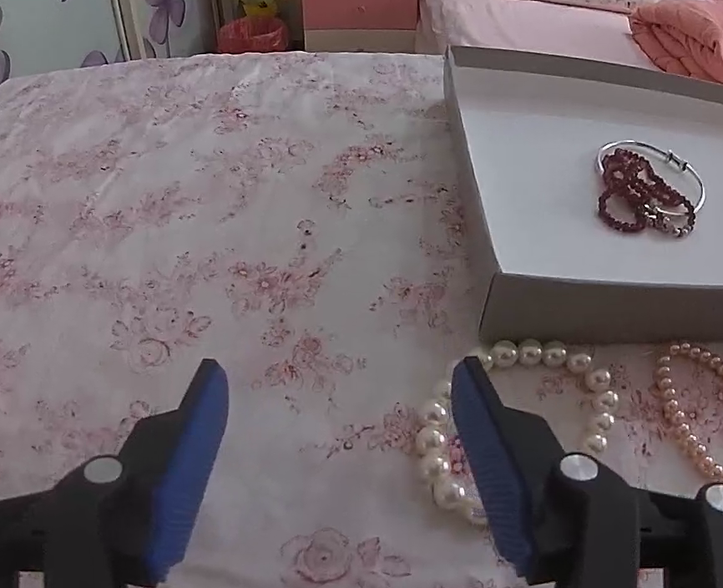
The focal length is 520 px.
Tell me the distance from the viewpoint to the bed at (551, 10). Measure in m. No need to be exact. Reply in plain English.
The estimated depth of the bed at (551, 10) from the camera is 1.37m.

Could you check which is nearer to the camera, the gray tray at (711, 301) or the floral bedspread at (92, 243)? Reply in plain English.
In the comparison between the gray tray at (711, 301) and the floral bedspread at (92, 243), the closer to the camera is the gray tray.

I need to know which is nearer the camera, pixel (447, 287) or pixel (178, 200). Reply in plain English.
Between pixel (447, 287) and pixel (178, 200), the one that comes first in depth is pixel (447, 287).

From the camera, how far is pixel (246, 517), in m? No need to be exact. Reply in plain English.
In this image, the depth of pixel (246, 517) is roughly 0.14m.

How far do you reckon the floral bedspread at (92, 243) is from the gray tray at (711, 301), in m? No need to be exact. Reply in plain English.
Measured point to point, the floral bedspread at (92, 243) and the gray tray at (711, 301) are 0.26m apart.

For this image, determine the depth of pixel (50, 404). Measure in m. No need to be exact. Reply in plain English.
The distance between the camera and pixel (50, 404) comes out to 0.16m.

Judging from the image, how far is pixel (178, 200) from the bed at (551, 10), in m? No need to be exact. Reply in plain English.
A straight line from pixel (178, 200) to the bed at (551, 10) would be 1.57m long.

